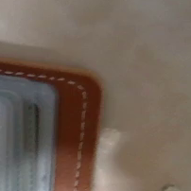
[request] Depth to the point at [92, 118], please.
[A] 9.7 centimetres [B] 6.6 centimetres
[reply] A
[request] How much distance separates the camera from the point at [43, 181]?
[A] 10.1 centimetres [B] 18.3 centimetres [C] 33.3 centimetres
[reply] A
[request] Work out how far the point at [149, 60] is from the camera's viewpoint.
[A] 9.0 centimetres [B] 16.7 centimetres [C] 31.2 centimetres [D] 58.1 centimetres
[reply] A
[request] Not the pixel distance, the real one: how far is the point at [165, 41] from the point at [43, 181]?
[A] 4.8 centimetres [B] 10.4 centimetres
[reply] A
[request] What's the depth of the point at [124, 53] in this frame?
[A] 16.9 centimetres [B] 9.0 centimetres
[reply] B
